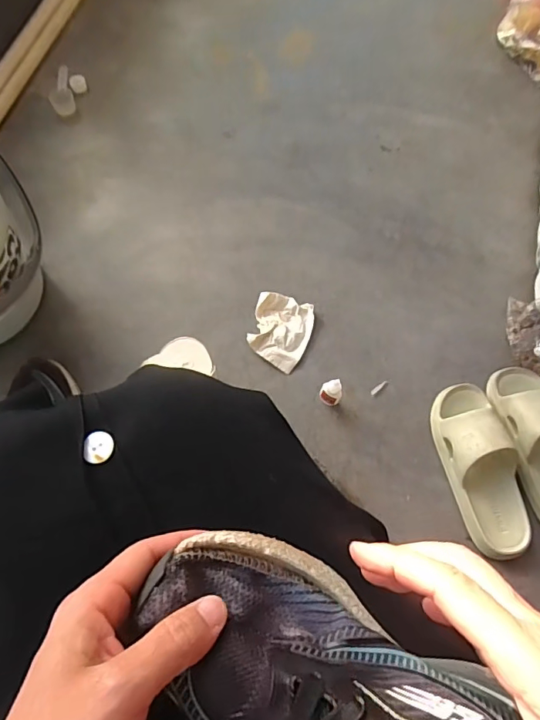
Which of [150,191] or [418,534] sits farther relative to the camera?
[150,191]

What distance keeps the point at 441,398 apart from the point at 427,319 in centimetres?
14.9

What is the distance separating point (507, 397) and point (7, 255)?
0.772 m

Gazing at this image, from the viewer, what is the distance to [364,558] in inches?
8.79

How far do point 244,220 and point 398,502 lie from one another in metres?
0.550

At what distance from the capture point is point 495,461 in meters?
0.704

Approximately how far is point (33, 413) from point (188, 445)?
0.353 feet

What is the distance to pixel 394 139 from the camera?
3.149 feet

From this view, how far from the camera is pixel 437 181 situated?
0.910m

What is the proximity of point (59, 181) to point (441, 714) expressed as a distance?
981 mm

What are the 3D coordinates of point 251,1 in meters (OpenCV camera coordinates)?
(-0.043, -0.819, 1.099)

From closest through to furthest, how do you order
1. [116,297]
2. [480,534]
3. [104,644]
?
[104,644], [480,534], [116,297]

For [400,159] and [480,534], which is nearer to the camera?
[480,534]

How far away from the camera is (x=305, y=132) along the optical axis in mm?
957

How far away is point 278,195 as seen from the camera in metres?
0.901

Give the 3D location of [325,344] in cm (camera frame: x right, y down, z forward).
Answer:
(9.3, -2.5, 80.2)

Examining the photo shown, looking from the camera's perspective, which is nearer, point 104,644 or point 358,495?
point 104,644

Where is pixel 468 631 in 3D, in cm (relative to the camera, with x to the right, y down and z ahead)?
(7.9, 10.9, 19.2)

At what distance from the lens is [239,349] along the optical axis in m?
0.793

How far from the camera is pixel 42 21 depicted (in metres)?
1.013

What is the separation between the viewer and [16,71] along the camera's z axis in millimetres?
968

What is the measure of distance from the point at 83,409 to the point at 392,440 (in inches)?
21.51

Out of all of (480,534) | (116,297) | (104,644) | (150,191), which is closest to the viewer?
(104,644)
